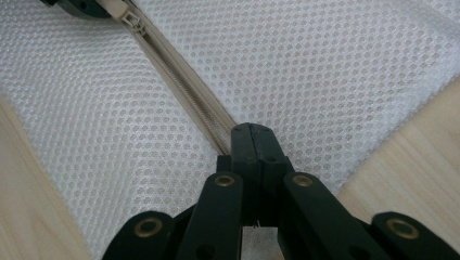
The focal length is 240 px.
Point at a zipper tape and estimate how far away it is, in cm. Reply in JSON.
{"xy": [186, 91], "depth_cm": 10.8}
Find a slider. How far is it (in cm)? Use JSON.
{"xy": [133, 22], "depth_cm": 13.2}
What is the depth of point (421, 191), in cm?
10.4
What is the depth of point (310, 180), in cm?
6.5
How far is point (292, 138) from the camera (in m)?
0.105
